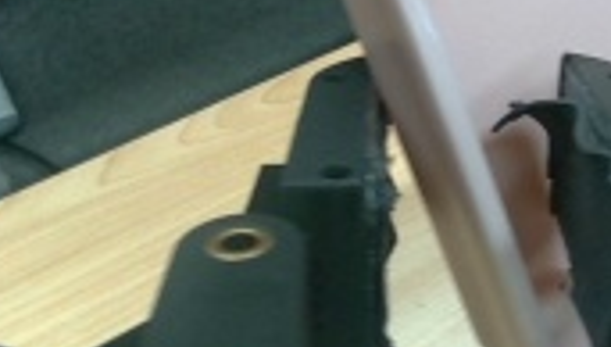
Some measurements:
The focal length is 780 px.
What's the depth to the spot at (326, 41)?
58.8 inches
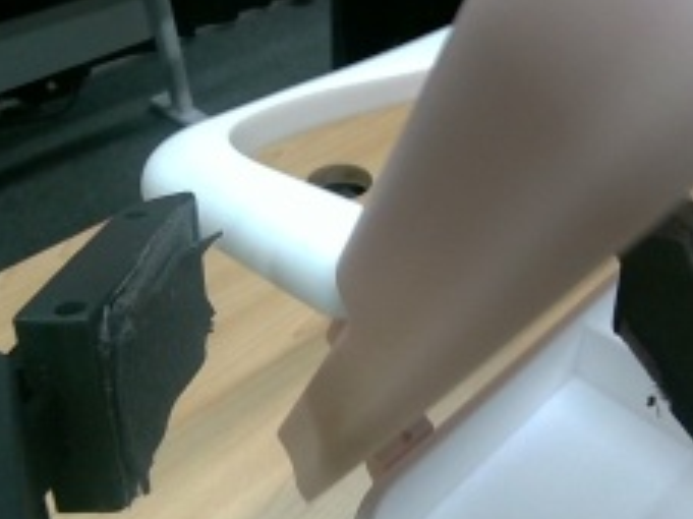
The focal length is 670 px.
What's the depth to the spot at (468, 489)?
7.4 inches
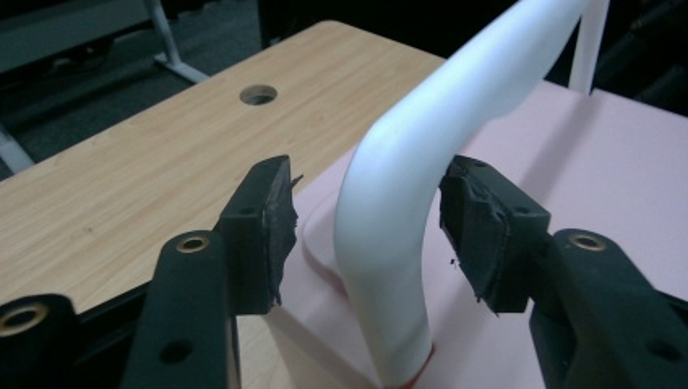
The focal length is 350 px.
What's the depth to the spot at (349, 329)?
4.7 inches
